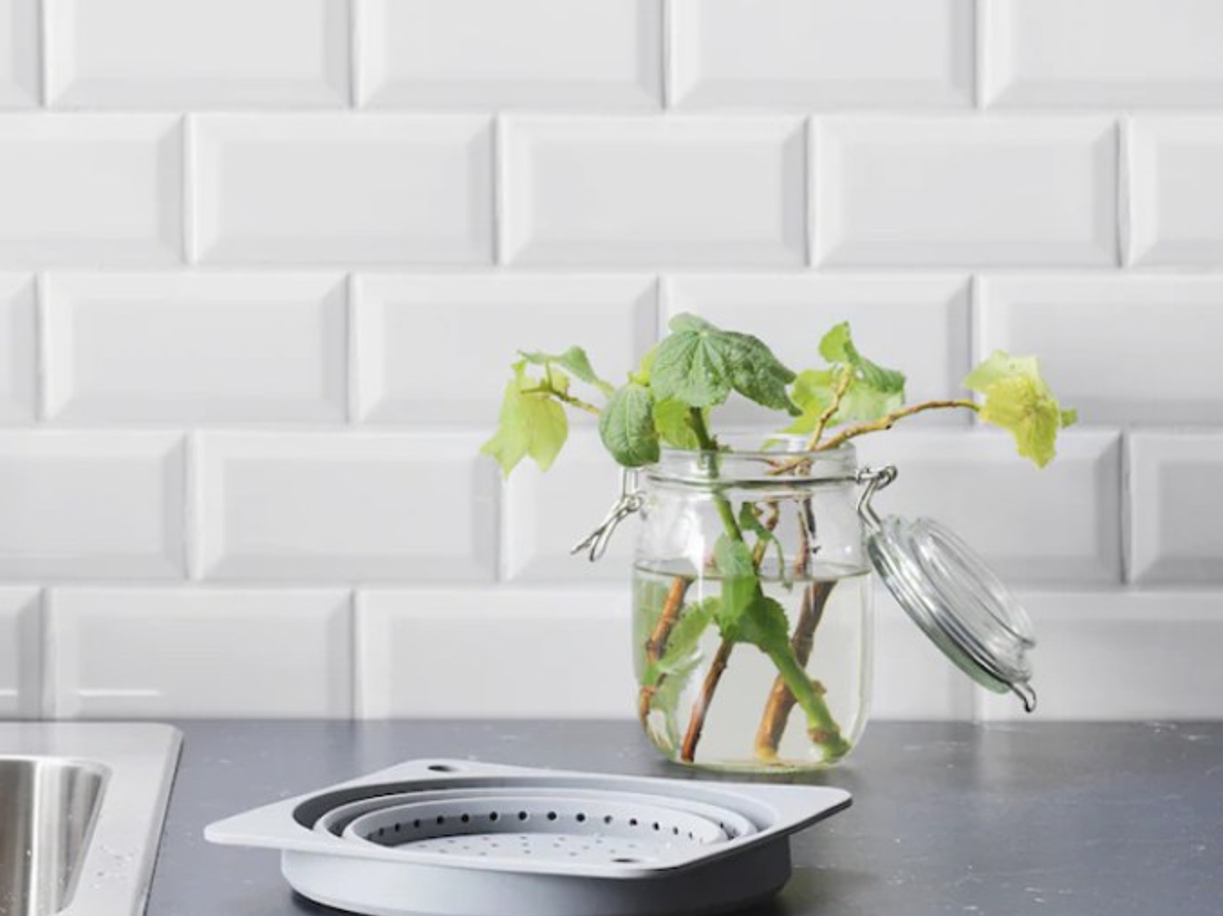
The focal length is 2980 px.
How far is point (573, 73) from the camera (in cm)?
159.7
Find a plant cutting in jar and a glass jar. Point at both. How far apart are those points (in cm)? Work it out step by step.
Plant cutting in jar: pixel (756, 526), depth ≈ 145.4 cm
Glass jar: pixel (788, 602), depth ≈ 145.3 cm
Difference in the image plane ≈ 4.0 cm
Depth difference = 145.4 - 145.3 = 0.1 cm
Total distance = sqrt(difference in the image plane^2 + depth difference^2) = sqrt(4.0^2 + 0.1^2) = 4.0 cm
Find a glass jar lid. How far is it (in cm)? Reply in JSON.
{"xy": [951, 595], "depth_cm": 147.1}
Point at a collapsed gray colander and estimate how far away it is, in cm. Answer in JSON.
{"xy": [533, 844], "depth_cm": 130.6}
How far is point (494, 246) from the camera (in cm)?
160.3
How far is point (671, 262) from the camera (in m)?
1.601
